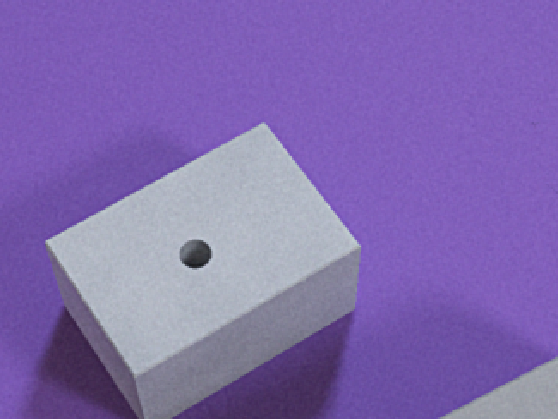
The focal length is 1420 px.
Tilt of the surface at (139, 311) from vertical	90°
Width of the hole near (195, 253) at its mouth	0.8 cm
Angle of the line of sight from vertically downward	31°
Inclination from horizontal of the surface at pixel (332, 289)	90°
